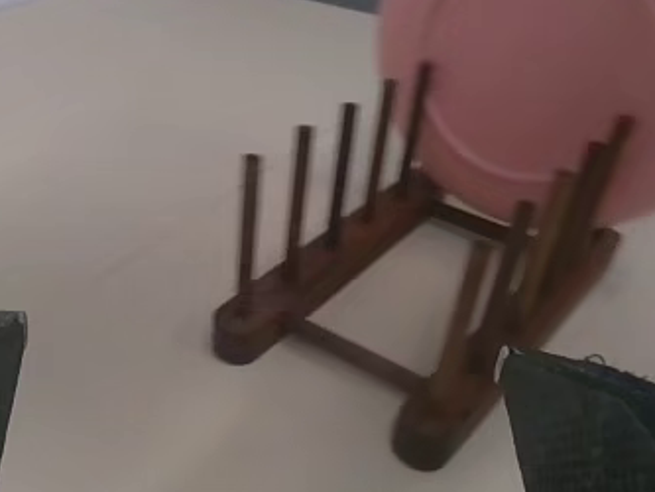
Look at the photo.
[request] Tell me how far it is between the wooden dish rack seen at (408, 262) and the pink plate seen at (585, 26).
[reply] ~0.131m
[request] Tell me the distance between the camera and the pink plate seen at (585, 26).
[reply] That's 0.306m.
[request] Which is more close to camera, the wooden dish rack seen at (408, 262) or the spot at (636, 461)?
[reply] The spot at (636, 461) sits closer.
[request] quick q: the spot at (240, 404) farther from cam than the spot at (571, 370)?
[reply] Yep.
[request] Give the depth of the spot at (223, 420) relative to the camera.
[reply] 0.288m.
[request] I need to know which of the spot at (303, 410) and the spot at (492, 144) is farther from the camera.
[reply] The spot at (492, 144) lies farther out.
[request] depth from camera for the spot at (412, 307)
[reply] I'd estimate 0.356m.
[request] Estimate how far the spot at (571, 370) lies from the spot at (412, 307) in the physical scene.
[reply] It's about 0.264m.
